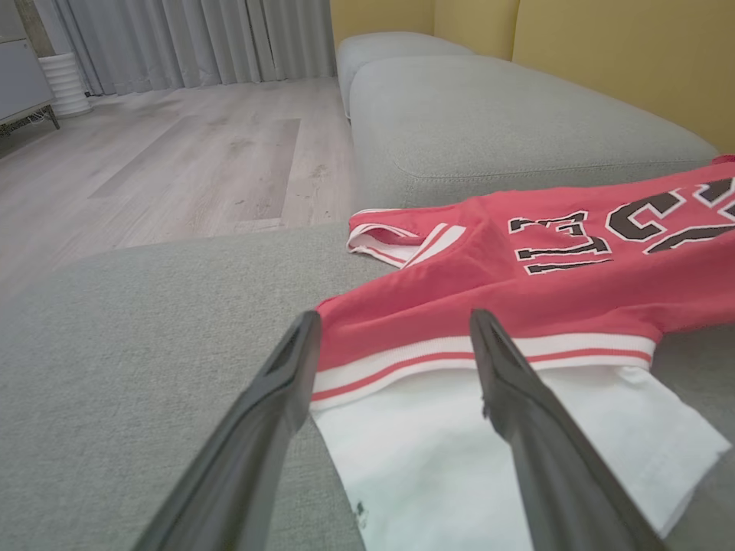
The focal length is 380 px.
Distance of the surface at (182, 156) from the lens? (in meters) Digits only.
1.71

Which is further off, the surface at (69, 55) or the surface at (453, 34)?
surface at (69, 55)

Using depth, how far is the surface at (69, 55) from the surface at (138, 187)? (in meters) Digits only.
1.73

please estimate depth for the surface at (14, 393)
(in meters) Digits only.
0.21

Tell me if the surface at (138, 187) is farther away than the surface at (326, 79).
no

